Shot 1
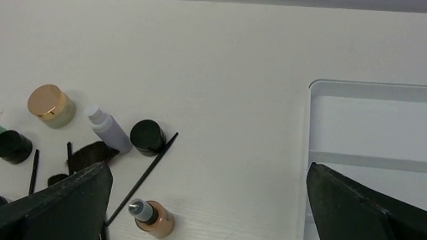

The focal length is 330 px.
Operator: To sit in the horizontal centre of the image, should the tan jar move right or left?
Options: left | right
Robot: right
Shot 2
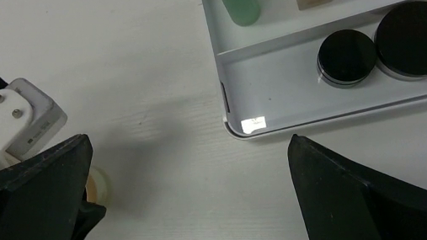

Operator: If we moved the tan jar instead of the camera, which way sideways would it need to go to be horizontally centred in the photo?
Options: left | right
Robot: right
